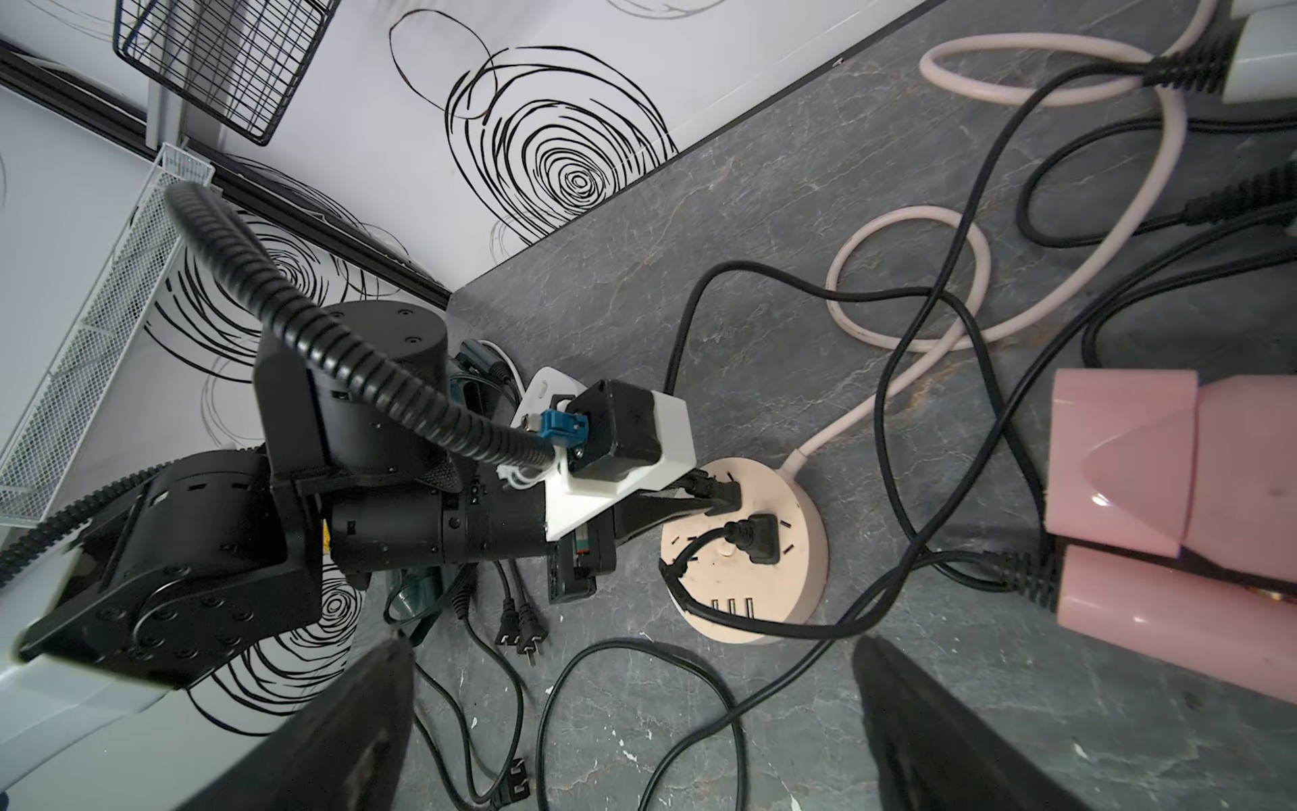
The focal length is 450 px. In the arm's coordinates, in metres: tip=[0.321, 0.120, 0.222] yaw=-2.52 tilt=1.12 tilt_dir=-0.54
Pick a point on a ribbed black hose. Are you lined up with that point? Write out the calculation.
Ribbed black hose: at (307, 326)
Spot straight below the gripper: (894, 670)
Gap right in the picture ~ -0.039 m
Gap up in the picture ~ 0.060 m
Picture right, in the arm's axes = (cos(yaw), sin(yaw)) = (cos(-2.52), sin(-2.52)) = (-0.813, -0.582)
Picture up, in the arm's axes = (-sin(yaw), cos(yaw)) = (0.582, -0.813)
Move = gap right * picture right + gap up * picture up = -0.039 * (-0.813, -0.582) + 0.060 * (0.582, -0.813) = (0.067, -0.026) m
Target = tip + move = (0.321, 0.120) + (0.067, -0.026) = (0.388, 0.094) m
Length of the move = sqrt(0.067**2 + (-0.026)**2) = 0.072 m
Lined up (within 0.02 m)? 0.072 >= 0.02, so no
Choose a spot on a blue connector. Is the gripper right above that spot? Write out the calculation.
Blue connector: at (563, 423)
Spot straight below the gripper: (894, 670)
Gap right in the picture ~ -0.049 m
Gap up in the picture ~ 0.074 m
Picture right, in the arm's axes = (cos(yaw), sin(yaw)) = (cos(-2.52), sin(-2.52)) = (-0.813, -0.582)
Picture up, in the arm's axes = (-sin(yaw), cos(yaw)) = (0.582, -0.813)
Move = gap right * picture right + gap up * picture up = -0.049 * (-0.813, -0.582) + 0.074 * (0.582, -0.813) = (0.083, -0.032) m
Target = tip + move = (0.321, 0.120) + (0.083, -0.032) = (0.404, 0.088) m
Length of the move = sqrt(0.083**2 + (-0.032)**2) = 0.089 m
Lined up (within 0.02 m)? 0.089 >= 0.02, so no
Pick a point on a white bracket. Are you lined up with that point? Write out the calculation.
White bracket: at (632, 484)
Spot straight below the gripper: (894, 670)
Gap right in the picture ~ -0.049 m
Gap up in the picture ~ 0.062 m
Picture right, in the arm's axes = (cos(yaw), sin(yaw)) = (cos(-2.52), sin(-2.52)) = (-0.813, -0.582)
Picture up, in the arm's axes = (-sin(yaw), cos(yaw)) = (0.582, -0.813)
Move = gap right * picture right + gap up * picture up = -0.049 * (-0.813, -0.582) + 0.062 * (0.582, -0.813) = (0.076, -0.022) m
Target = tip + move = (0.321, 0.120) + (0.076, -0.022) = (0.397, 0.098) m
Length of the move = sqrt(0.076**2 + (-0.022)**2) = 0.079 m
Lined up (within 0.02 m)? 0.079 >= 0.02, so no
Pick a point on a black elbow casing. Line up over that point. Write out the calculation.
Black elbow casing: at (182, 560)
Spot straight below the gripper: (894, 670)
Gap right in the picture ~ -0.169 m
Gap up in the picture ~ 0.030 m
Picture right, in the arm's axes = (cos(yaw), sin(yaw)) = (cos(-2.52), sin(-2.52)) = (-0.813, -0.582)
Picture up, in the arm's axes = (-sin(yaw), cos(yaw)) = (0.582, -0.813)
Move = gap right * picture right + gap up * picture up = -0.169 * (-0.813, -0.582) + 0.030 * (0.582, -0.813) = (0.155, 0.074) m
Target = tip + move = (0.321, 0.120) + (0.155, 0.074) = (0.476, 0.194) m
Length of the move = sqrt(0.155**2 + 0.074**2) = 0.172 m
Lined up before moving (within 0.02 m)? 0.172 >= 0.02, so no
